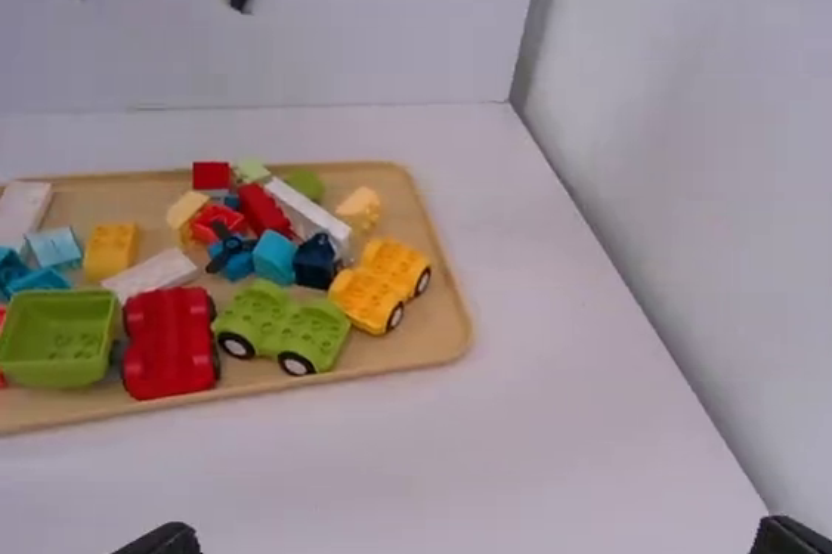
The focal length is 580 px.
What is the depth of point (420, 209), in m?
0.59
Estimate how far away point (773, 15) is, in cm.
41.5
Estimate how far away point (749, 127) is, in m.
0.45
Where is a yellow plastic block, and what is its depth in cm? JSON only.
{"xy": [110, 245], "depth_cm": 47.2}
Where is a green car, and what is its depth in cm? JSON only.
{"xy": [263, 322], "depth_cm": 44.4}
